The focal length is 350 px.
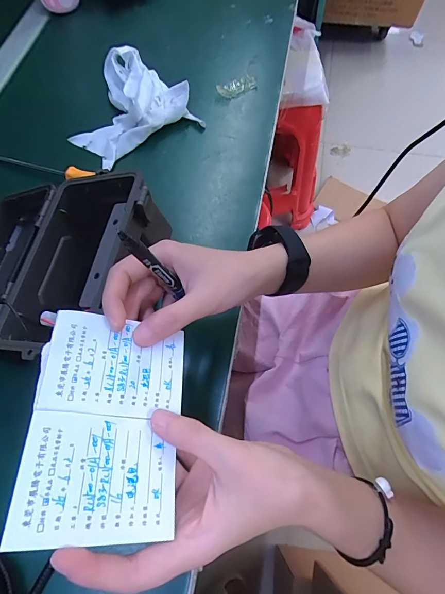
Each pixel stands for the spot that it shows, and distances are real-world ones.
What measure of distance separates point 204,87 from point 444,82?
153.1 cm

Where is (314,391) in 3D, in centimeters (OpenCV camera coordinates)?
(11.1, 11.4, 41.9)

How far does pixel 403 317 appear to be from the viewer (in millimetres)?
258

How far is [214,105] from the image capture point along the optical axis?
480 mm

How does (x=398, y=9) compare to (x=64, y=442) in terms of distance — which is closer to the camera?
(x=64, y=442)

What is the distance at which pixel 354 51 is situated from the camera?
54.73 inches

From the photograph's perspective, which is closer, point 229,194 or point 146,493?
point 146,493

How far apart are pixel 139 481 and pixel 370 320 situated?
1.026 feet

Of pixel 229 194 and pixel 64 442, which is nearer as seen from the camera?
pixel 64 442

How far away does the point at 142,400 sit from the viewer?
226mm

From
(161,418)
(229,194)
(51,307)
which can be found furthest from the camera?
(229,194)

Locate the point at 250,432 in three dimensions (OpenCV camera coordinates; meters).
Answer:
(0.034, 0.166, 0.428)

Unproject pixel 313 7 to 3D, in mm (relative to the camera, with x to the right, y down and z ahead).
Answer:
(290, -916, 1105)

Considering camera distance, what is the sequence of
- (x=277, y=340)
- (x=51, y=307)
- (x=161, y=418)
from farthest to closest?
(x=277, y=340)
(x=51, y=307)
(x=161, y=418)

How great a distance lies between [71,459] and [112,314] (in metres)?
0.087

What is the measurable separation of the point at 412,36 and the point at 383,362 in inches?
67.46

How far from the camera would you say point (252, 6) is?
0.552 m

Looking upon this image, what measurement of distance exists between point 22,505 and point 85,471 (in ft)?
0.103

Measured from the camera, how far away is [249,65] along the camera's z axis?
20.23 inches

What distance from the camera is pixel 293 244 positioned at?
309 millimetres

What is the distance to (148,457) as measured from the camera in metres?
0.213

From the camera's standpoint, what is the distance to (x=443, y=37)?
1.484 m

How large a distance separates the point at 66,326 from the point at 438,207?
27.5 centimetres
